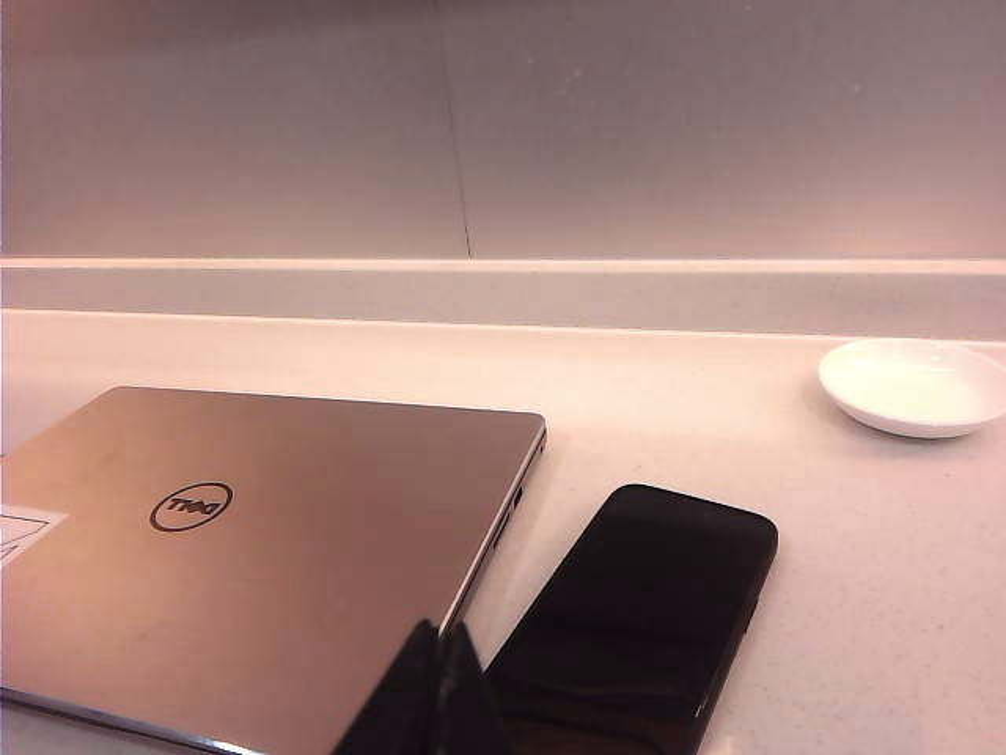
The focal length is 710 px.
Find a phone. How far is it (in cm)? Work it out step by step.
Location: (613, 667)
Edges: (539, 594), (726, 671)
Apparent size = √((726 - 539)² + (671 - 594)²) = 202 px
Actual size ≈ 8.0 cm
Distance = focal length × actual size / apparent size = 710 × 8.0 / 202 = 28.1 cm
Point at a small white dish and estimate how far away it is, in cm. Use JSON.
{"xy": [906, 386], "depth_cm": 42.7}
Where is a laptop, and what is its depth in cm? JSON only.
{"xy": [225, 559], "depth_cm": 33.2}
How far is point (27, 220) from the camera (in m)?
0.715
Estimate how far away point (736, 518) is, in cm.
33.4
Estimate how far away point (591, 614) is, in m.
0.294
